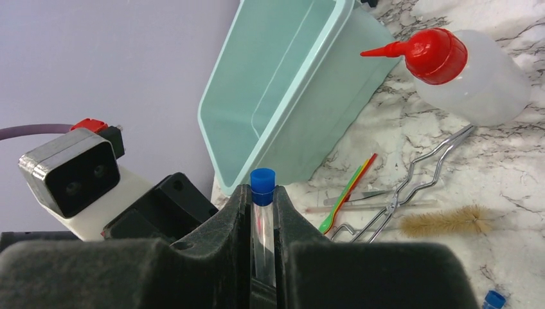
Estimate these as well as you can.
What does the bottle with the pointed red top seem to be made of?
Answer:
Translucent plastic
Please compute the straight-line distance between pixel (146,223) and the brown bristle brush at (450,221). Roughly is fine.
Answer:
11 inches
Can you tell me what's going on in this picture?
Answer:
A dark robotic gripper holds a clear tube with a blue cap above a marble-patterned surface where a pale green bin, a red-topped squeeze bottle, metal tongs, a bristle brush and other lab-style tools are laid out.
